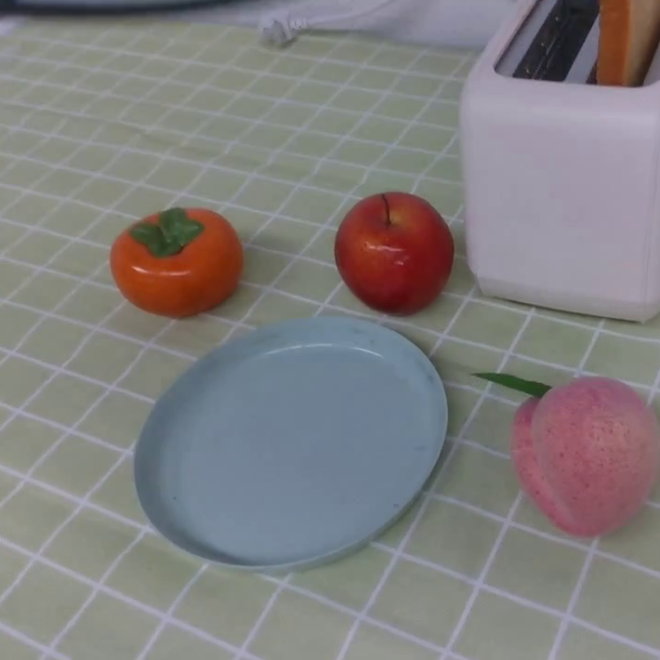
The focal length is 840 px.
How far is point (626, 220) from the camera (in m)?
0.470
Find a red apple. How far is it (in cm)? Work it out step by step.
Location: (393, 243)
Endpoints: (351, 209), (438, 295)
Apparent span = sqrt((438 - 351)^2 + (295 - 209)^2) = 122 px
Actual span: about 8.1 cm
Depth = focal length * actual span / apparent span = 840 * 8.1 / 122 = 55.8 cm
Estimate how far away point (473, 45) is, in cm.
84.9
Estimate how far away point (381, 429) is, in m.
0.511
